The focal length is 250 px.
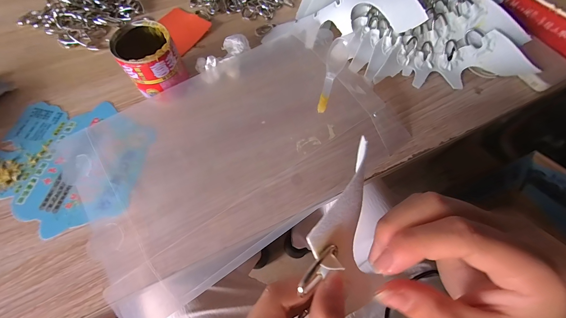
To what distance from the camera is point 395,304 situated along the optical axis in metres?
0.113

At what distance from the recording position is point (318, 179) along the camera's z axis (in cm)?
27.9

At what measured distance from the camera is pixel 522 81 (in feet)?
1.142

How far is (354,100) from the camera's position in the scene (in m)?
0.294

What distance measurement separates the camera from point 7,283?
0.751ft

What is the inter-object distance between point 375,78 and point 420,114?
0.076 metres

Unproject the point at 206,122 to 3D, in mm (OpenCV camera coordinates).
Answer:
(-95, -45, 306)

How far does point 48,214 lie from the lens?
25.4 centimetres

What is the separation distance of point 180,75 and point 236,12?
6.30 inches

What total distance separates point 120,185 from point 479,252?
0.300m

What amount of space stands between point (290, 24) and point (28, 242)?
40.9 centimetres

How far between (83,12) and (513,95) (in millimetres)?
627

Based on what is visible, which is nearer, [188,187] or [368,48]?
[188,187]

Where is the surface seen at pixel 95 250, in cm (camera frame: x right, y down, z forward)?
(-16.4, 8.1, 21.6)

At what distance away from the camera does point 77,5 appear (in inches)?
13.99

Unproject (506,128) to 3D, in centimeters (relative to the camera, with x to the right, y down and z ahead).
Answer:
(76.6, -10.4, 84.2)

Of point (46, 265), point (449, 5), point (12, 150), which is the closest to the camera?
point (46, 265)

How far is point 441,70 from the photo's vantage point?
348mm

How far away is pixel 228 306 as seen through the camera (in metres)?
0.391

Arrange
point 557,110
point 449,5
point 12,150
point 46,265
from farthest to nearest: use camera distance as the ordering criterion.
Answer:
point 557,110, point 449,5, point 12,150, point 46,265

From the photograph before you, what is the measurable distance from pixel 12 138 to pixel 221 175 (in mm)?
254

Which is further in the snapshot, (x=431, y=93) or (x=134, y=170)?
(x=431, y=93)

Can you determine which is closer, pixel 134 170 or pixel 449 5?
pixel 134 170
